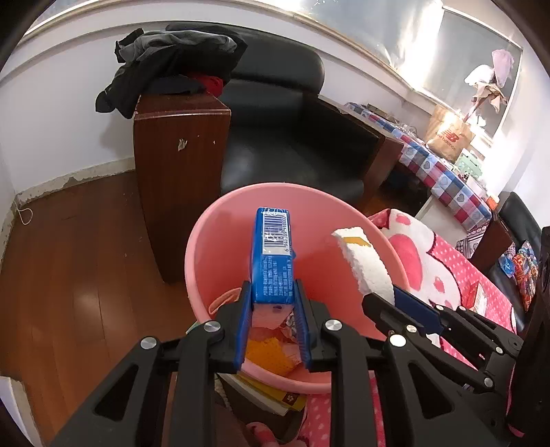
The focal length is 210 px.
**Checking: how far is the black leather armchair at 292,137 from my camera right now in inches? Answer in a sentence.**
The estimated depth of the black leather armchair at 292,137 from the camera is 34.1 inches.

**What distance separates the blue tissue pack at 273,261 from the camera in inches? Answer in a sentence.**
The estimated depth of the blue tissue pack at 273,261 from the camera is 5.0 inches.

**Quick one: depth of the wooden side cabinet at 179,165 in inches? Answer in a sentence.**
The estimated depth of the wooden side cabinet at 179,165 from the camera is 14.5 inches.

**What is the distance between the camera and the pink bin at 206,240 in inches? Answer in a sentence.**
Seen from the camera, the pink bin at 206,240 lies at a depth of 7.4 inches.

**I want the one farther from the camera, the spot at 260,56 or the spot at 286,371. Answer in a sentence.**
Out of the spot at 260,56 and the spot at 286,371, the one further from the camera is the spot at 260,56.

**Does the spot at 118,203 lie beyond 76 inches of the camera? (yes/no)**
No

